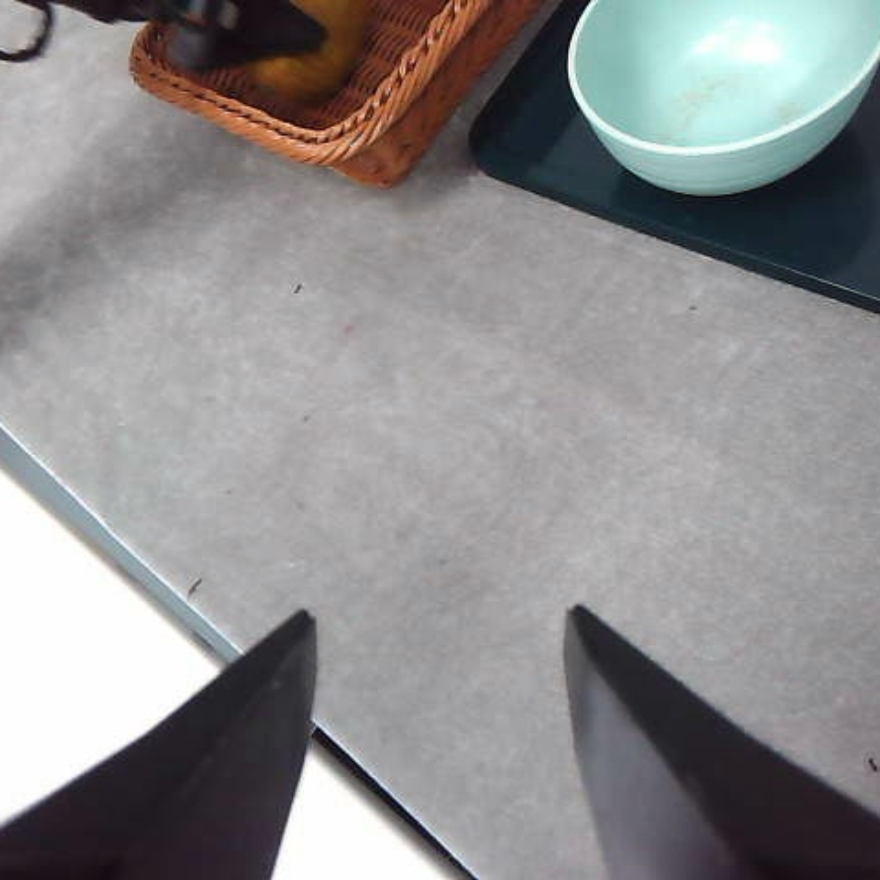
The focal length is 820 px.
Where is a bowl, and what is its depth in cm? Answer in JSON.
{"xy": [726, 83], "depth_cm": 36.9}
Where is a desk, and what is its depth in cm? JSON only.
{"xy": [477, 420], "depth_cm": 35.6}
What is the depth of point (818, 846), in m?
0.067
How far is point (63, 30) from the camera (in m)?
0.610
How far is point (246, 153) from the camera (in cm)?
48.2
